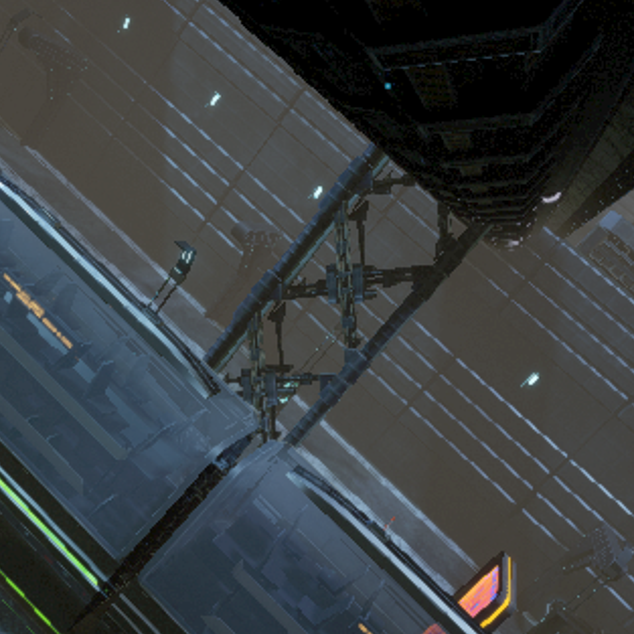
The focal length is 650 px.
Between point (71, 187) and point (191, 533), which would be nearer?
point (191, 533)

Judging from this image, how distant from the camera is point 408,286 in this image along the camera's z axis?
26779mm

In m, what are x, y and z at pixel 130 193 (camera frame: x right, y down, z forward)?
(-8.51, -5.61, 30.29)

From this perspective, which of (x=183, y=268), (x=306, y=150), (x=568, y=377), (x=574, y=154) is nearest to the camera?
(x=574, y=154)

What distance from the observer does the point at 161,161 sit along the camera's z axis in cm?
2949

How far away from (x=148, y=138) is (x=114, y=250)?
18.4 ft

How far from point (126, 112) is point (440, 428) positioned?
19706mm

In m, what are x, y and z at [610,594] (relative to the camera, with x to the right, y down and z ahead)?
(11.68, 11.03, 24.92)

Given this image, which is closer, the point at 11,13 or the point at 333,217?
the point at 333,217

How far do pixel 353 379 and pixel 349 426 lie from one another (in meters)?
14.8

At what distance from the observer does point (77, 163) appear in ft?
102

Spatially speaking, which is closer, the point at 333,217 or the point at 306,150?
the point at 333,217

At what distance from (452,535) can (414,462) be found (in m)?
3.47

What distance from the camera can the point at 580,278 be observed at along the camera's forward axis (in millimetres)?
24610

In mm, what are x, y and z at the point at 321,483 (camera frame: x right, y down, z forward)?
(84, 2906, 11135)

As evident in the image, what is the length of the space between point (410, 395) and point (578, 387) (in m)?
6.60

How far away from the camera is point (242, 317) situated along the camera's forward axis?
1413cm

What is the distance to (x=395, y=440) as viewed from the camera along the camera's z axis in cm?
2733

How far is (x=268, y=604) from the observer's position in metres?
10.3

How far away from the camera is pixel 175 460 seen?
486 inches

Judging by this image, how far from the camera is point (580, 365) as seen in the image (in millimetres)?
24779

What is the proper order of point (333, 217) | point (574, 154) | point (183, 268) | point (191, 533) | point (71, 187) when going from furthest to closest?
point (71, 187), point (183, 268), point (333, 217), point (191, 533), point (574, 154)

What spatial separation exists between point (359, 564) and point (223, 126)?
1898 cm
